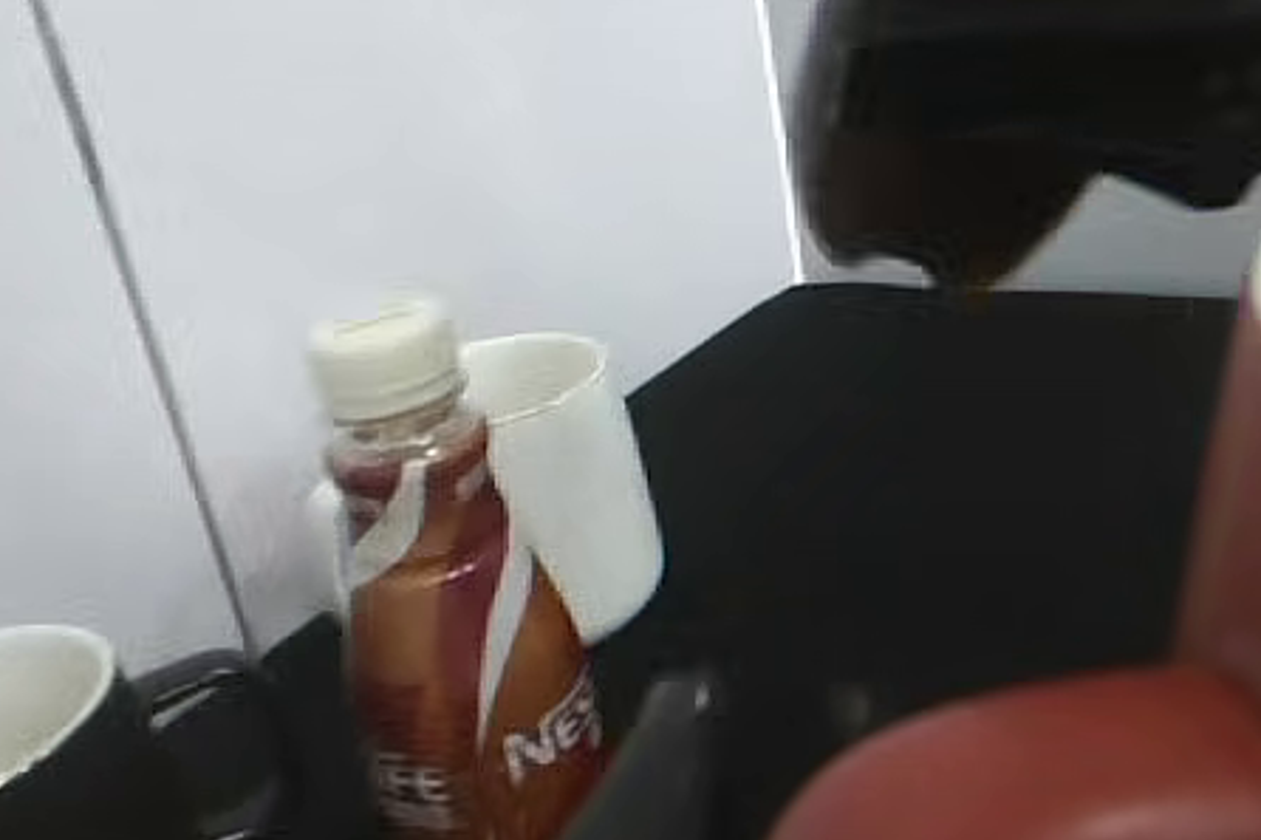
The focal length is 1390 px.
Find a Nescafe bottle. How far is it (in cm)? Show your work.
Location: (473, 697)
Edges: (348, 640), (554, 592)
Apparent size = sqrt((554 - 348)^2 + (640 - 592)^2) = 212 px
True size ≈ 4.9 cm
Depth = focal length * true size / apparent size = 1390 * 4.9 / 212 = 32.1 cm
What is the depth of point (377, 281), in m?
0.54
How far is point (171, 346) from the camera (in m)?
0.47
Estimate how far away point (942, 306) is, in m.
0.73
